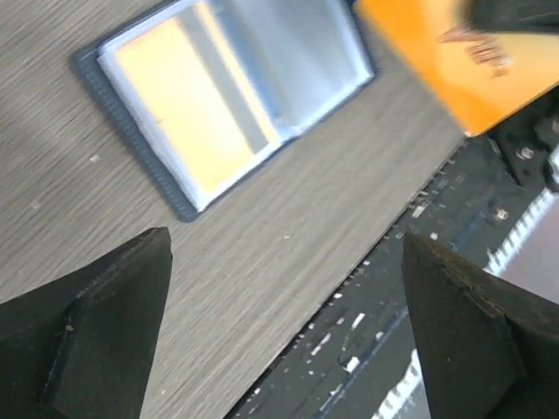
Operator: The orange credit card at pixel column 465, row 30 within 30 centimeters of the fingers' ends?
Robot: Yes
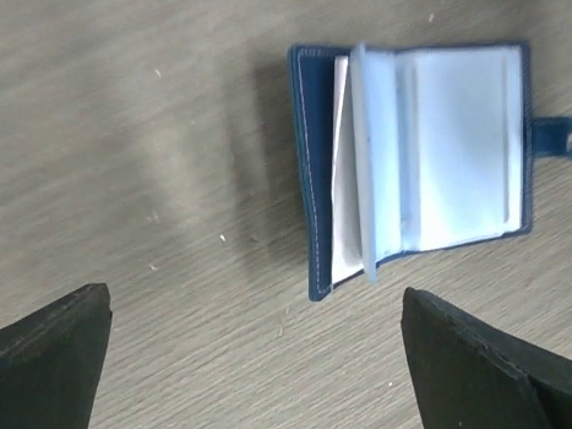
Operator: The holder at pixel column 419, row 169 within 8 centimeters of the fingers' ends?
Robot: No
